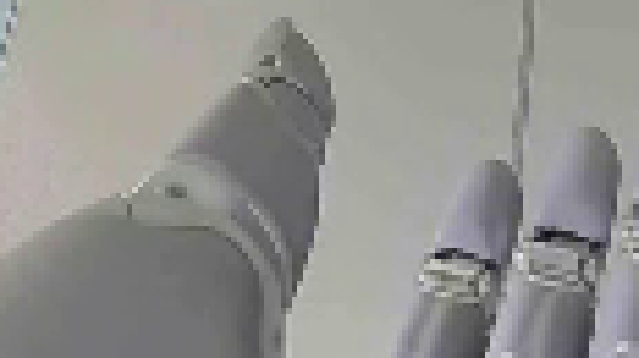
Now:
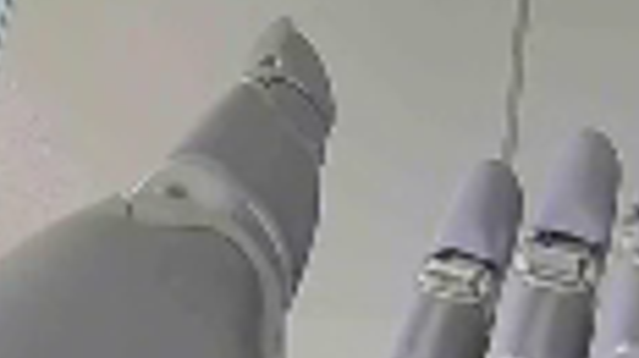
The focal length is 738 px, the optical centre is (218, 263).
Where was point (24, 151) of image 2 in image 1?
[31, 151]
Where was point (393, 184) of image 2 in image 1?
[400, 182]
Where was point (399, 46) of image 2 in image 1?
[405, 45]
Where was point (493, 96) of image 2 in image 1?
[498, 94]
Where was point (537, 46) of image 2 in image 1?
[542, 44]
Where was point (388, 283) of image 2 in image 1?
[389, 283]
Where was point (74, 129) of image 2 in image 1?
[81, 129]
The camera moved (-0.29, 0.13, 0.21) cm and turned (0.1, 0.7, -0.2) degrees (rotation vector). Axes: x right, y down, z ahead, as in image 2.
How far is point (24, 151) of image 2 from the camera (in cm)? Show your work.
Same point in image 1: (31, 151)
Lens distortion: too large to triangulate
Depth by eye ~ 113.0 cm
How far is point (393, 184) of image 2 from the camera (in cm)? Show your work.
Same point in image 1: (400, 182)
Lens distortion: too large to triangulate
Depth by eye ~ 90.7 cm
